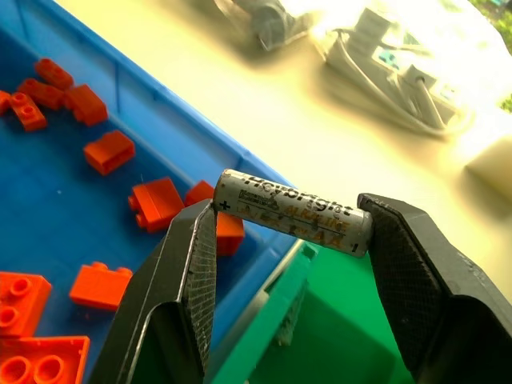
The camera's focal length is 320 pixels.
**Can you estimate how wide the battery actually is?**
About 13mm

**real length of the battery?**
About 47mm

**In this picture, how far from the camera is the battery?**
About 94mm

